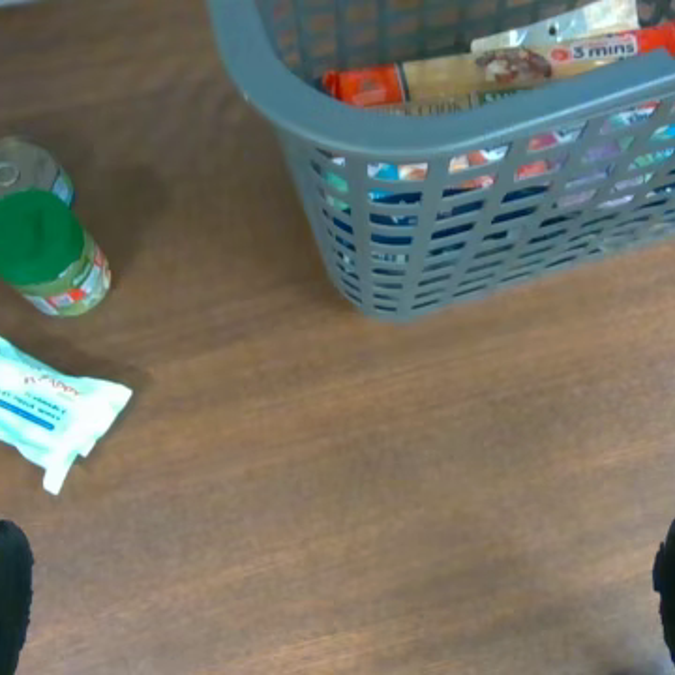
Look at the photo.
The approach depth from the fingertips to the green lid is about 337 millimeters.
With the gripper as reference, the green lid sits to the left.
